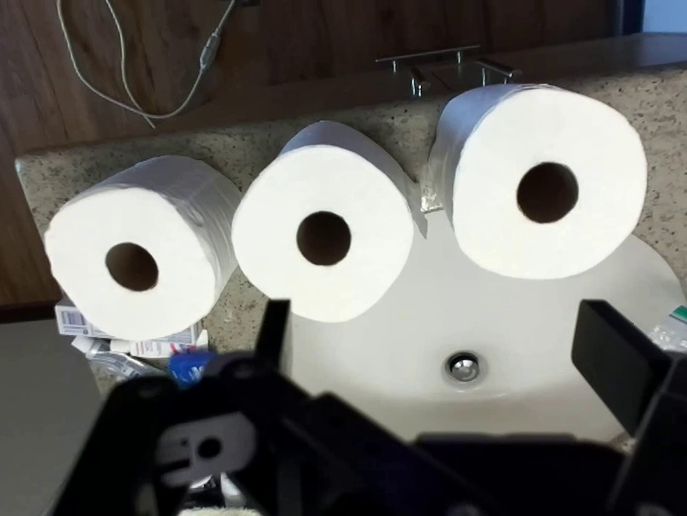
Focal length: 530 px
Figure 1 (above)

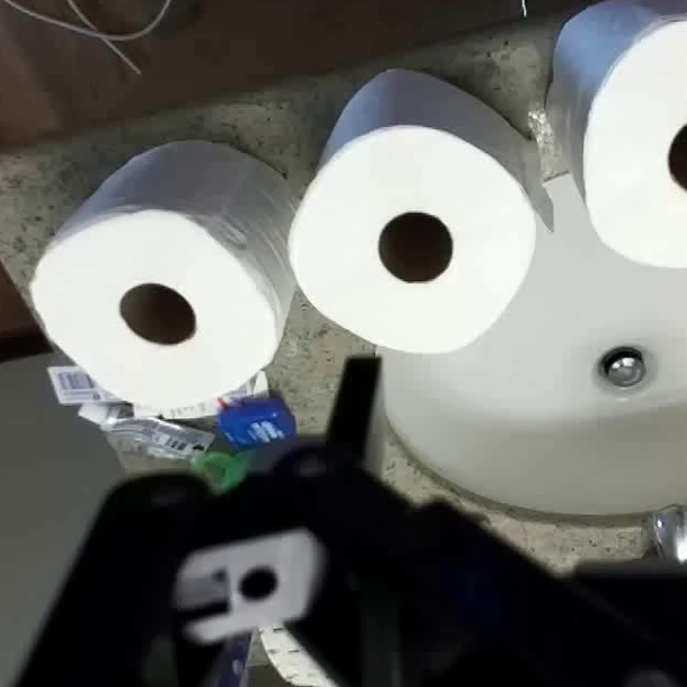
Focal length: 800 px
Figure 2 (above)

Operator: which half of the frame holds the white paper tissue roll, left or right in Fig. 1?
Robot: left
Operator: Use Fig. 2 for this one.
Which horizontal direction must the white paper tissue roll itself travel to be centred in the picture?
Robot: right
